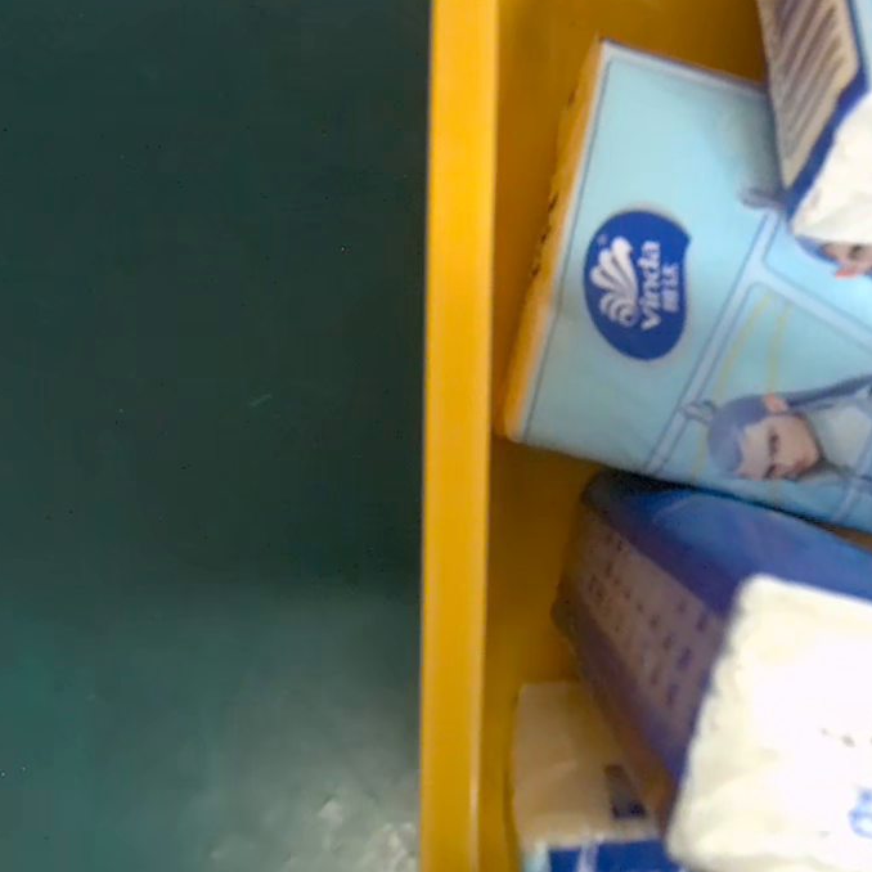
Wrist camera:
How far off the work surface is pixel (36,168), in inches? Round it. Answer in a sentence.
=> Relative to the work surface, the height of pixel (36,168) is 0 inches.
